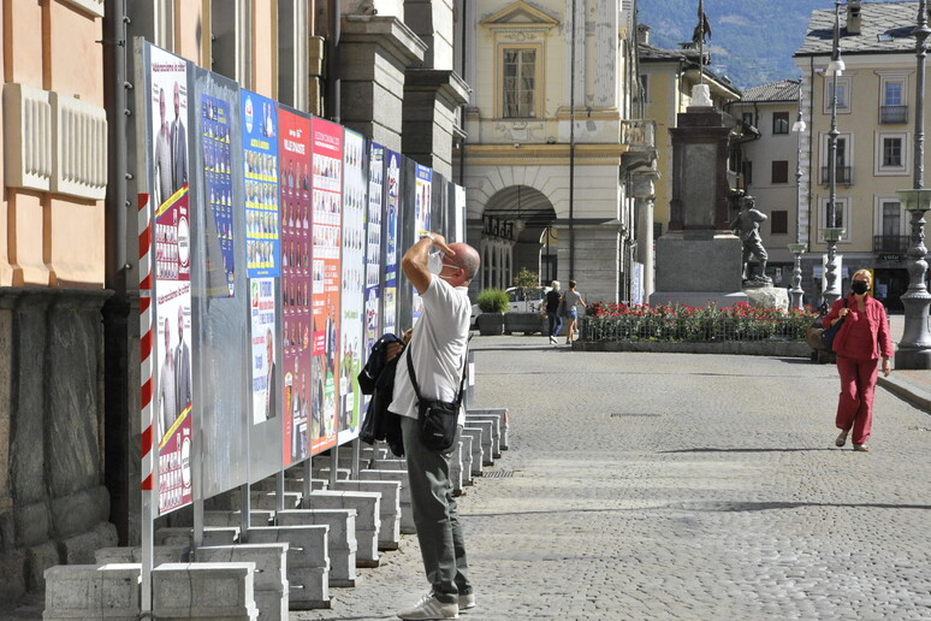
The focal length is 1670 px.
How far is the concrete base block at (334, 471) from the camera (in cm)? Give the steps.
Endpoints: (313, 460), (348, 477)
True size ≈ 25.8 cm
Size in pixels = √((348 − 313)² + (477 − 460)²) = 39 px
Depth = focal length × true size ÷ size in pixels = 1670 × 25.8 ÷ 39 = 1104.8 cm
